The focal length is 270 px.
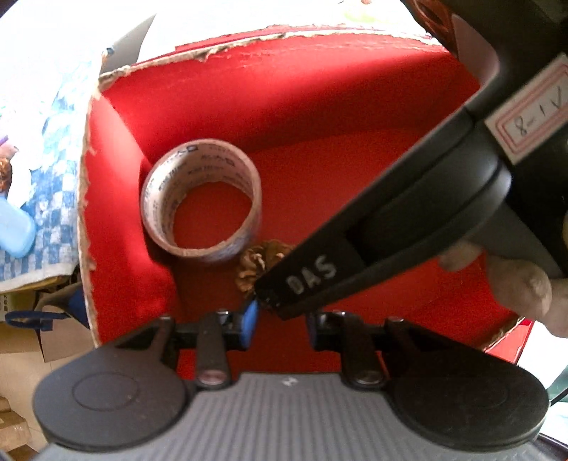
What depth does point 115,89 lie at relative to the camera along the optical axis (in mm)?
103

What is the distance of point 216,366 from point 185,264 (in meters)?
0.146

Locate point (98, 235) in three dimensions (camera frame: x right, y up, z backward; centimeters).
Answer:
(-8.1, 0.0, -8.9)

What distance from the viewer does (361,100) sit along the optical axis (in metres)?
0.192

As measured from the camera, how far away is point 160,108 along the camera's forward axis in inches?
5.31

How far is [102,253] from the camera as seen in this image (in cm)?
8.8

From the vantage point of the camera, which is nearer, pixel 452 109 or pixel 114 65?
pixel 452 109

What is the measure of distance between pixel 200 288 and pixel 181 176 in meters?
0.089

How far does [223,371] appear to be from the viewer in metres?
0.062

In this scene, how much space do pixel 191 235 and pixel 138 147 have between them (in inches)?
3.29

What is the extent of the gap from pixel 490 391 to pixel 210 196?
0.221 m

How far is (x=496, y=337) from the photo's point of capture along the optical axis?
102 millimetres

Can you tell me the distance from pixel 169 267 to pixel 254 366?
10.0cm

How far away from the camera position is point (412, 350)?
6.9 cm

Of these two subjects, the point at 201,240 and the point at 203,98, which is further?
the point at 201,240

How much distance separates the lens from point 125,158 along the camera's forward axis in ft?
0.454

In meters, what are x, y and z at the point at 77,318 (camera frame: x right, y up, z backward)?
(-0.613, -0.235, -0.540)

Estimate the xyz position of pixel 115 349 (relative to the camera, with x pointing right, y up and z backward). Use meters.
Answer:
(-0.054, -0.034, -0.061)

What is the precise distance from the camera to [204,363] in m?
0.065

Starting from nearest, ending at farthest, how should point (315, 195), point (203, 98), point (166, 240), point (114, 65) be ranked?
point (203, 98)
point (166, 240)
point (315, 195)
point (114, 65)

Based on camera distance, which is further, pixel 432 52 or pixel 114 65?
pixel 114 65

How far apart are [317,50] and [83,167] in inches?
5.58

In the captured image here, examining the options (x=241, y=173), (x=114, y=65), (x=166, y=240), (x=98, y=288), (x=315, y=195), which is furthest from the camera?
(x=114, y=65)
